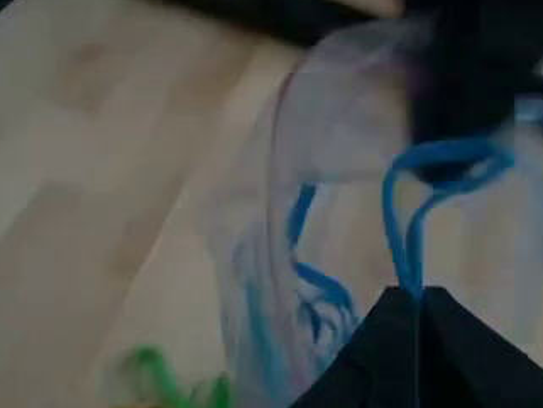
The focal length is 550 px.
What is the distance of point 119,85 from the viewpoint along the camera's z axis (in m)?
0.47

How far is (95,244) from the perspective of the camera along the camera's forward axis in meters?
0.38

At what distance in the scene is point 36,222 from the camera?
14.99 inches

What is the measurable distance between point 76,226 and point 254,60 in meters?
0.23

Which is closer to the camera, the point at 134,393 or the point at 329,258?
the point at 134,393

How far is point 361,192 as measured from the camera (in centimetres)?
44.1

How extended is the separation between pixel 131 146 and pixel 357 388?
1.281 feet

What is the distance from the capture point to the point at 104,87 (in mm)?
467

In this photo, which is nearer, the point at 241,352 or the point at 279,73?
the point at 241,352

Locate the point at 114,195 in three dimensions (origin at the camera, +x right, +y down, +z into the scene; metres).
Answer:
(-0.107, -0.006, 0.403)

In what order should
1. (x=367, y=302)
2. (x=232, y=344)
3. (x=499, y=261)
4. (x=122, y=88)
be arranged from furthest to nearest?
(x=122, y=88) → (x=499, y=261) → (x=367, y=302) → (x=232, y=344)

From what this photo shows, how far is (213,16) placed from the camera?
547 millimetres

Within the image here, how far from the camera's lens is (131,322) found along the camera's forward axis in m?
0.35

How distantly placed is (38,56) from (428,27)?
41.5 cm

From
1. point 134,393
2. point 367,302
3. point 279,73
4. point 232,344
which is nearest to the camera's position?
point 134,393

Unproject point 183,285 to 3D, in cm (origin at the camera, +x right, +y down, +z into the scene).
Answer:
(-5.5, 5.3, 36.7)

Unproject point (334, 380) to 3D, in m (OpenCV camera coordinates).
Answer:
(0.008, 0.022, 0.068)

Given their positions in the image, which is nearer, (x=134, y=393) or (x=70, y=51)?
(x=134, y=393)

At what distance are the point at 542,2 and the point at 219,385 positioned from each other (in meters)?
0.27

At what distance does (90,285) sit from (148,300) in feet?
0.12

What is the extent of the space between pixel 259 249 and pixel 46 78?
0.22 metres

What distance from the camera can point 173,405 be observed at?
0.32 metres

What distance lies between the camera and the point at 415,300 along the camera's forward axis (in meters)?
0.09
